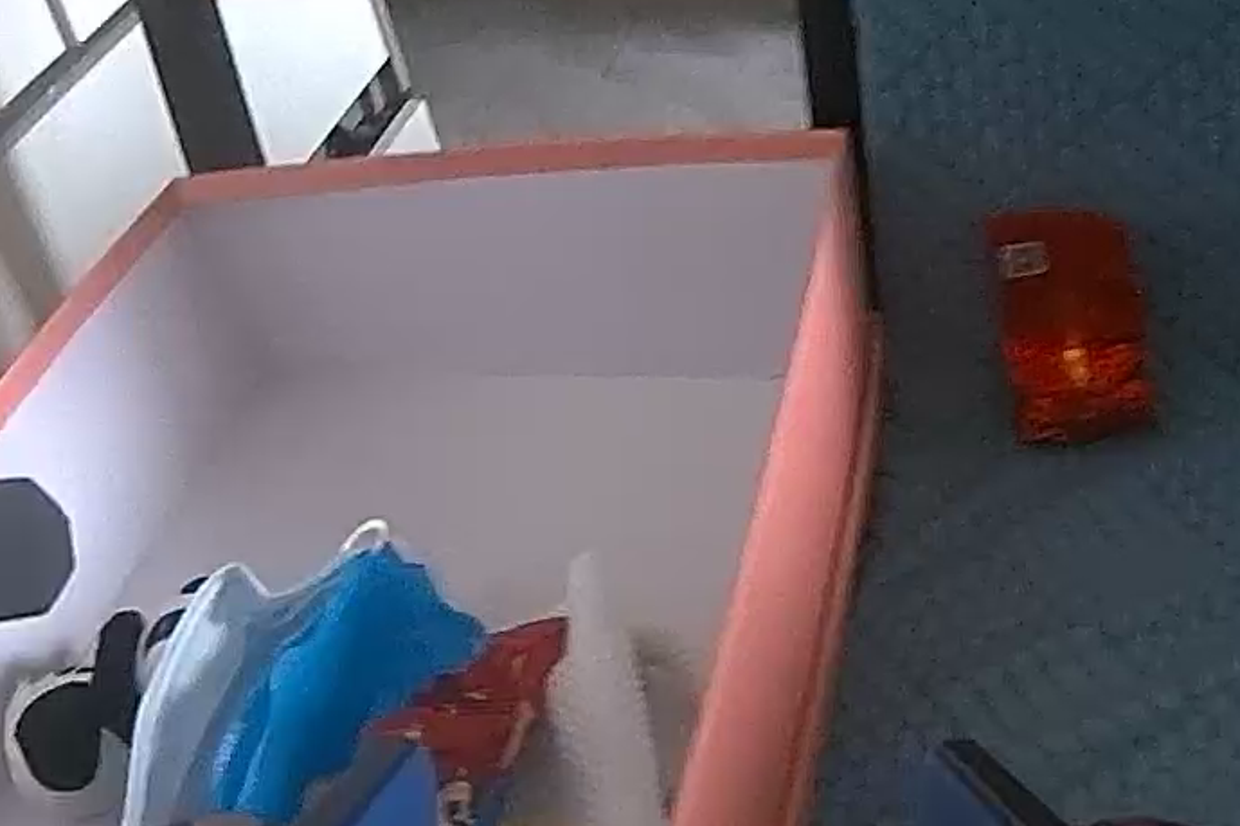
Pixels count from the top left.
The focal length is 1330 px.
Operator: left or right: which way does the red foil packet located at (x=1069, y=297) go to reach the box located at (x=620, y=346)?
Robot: left
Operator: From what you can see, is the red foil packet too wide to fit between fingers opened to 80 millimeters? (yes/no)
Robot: no
